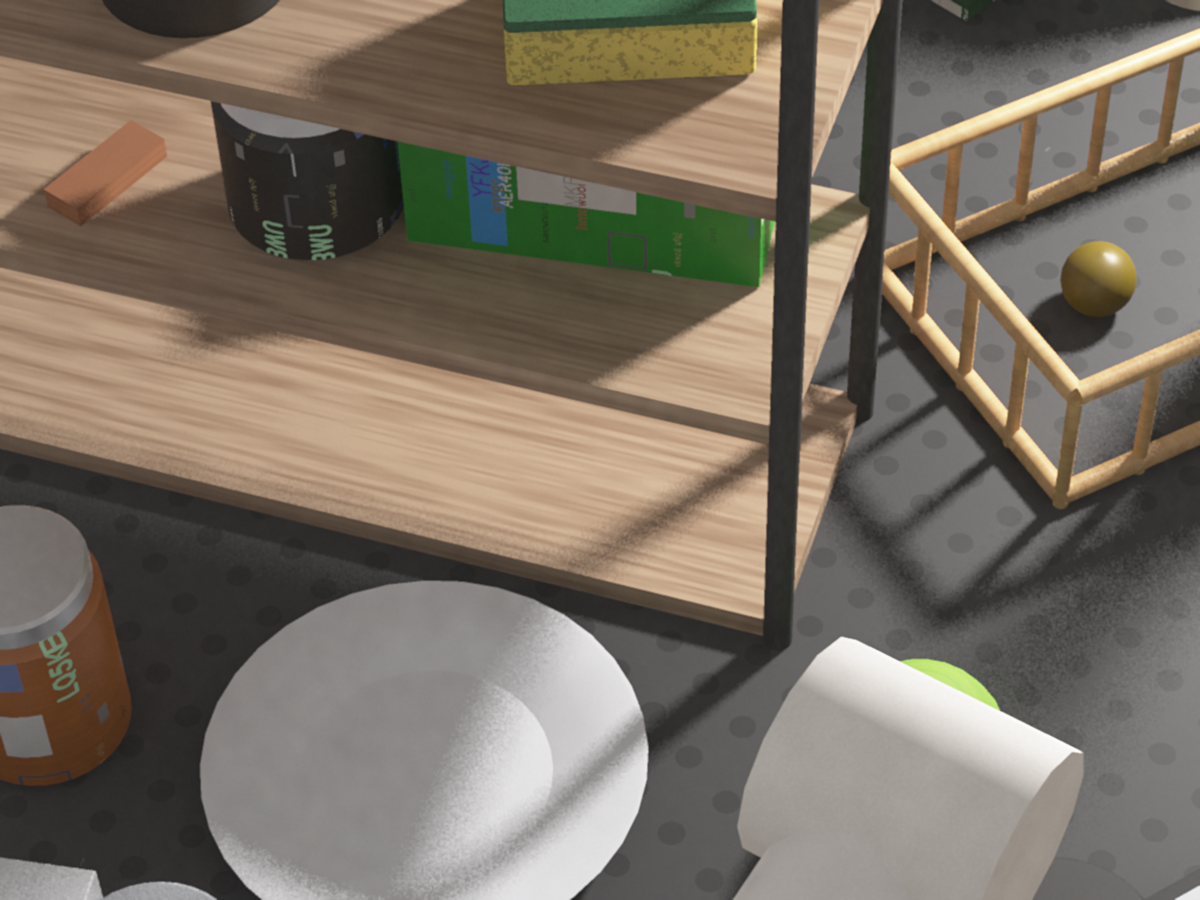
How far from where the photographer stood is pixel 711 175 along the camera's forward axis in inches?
49.44

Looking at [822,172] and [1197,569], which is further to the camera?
[822,172]

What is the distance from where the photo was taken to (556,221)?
1.403 meters

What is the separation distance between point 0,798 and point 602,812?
0.284 metres

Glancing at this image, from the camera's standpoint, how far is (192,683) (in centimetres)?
145.9

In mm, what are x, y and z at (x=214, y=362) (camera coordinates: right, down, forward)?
(-202, -46, 1579)

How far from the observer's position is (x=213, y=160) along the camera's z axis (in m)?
1.473

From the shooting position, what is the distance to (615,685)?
143.3cm

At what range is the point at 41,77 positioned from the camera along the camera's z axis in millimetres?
1516

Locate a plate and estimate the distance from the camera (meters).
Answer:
[424, 751], 1.425 meters

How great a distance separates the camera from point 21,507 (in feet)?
4.518

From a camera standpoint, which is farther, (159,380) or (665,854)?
(159,380)

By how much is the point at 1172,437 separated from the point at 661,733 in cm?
31.2

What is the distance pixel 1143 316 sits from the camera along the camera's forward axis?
5.262 ft

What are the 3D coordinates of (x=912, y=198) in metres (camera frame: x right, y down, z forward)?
(0.160, -0.128, 1.542)

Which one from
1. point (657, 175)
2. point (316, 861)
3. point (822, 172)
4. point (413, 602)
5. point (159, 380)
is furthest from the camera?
point (822, 172)

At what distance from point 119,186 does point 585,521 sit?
281mm

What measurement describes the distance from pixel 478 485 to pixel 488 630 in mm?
91
